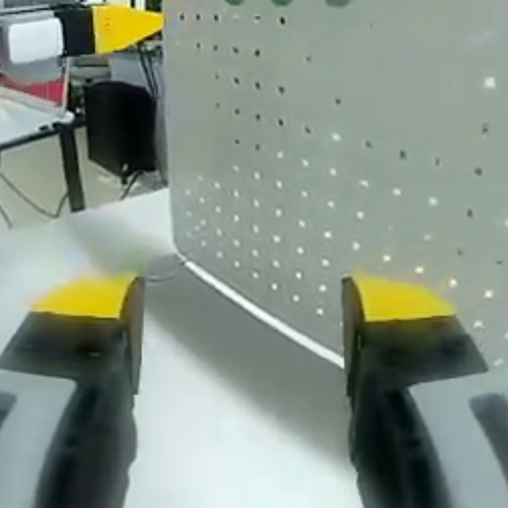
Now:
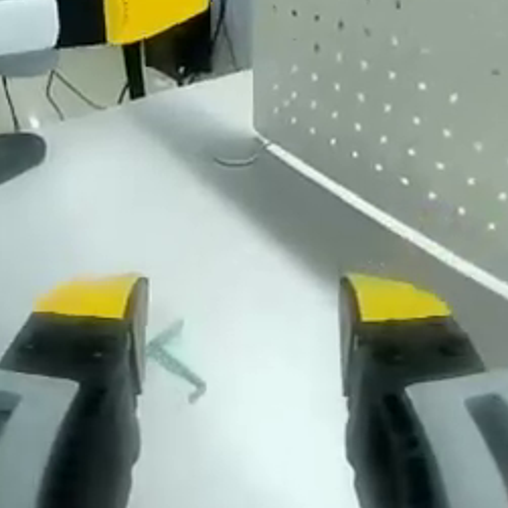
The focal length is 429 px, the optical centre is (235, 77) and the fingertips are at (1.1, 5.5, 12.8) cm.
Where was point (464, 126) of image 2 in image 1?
[373, 237]
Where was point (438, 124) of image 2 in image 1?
[349, 236]
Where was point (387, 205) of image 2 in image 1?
[299, 318]
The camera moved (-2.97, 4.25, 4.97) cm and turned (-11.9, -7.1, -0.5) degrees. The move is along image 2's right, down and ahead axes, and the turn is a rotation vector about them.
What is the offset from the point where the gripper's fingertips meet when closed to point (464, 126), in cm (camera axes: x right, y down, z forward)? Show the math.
Match in image 1: (373, 237)
Lens distortion: too large to triangulate
Depth by eye ≈ 24.6 cm
Right of the camera ≈ 14.6 cm
Down from the camera ≈ 3.1 cm
From the fingertips = (right, down, depth) - fingertips = (14.6, 3.1, 24.6) - (1.1, 5.5, 12.8) = (13.5, -2.4, 11.8) cm
Would closing now pinch that exact spot? no
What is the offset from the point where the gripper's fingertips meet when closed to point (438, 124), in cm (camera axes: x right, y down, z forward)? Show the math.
Match in image 1: (349, 236)
Lens distortion: too large to triangulate
Depth by eye ≈ 26.3 cm
Right of the camera ≈ 13.5 cm
Down from the camera ≈ 3.1 cm
From the fingertips = (right, down, depth) - fingertips = (13.5, 3.1, 26.3) - (1.1, 5.5, 12.8) = (12.4, -2.4, 13.5) cm
Would closing now pinch that exact spot? no
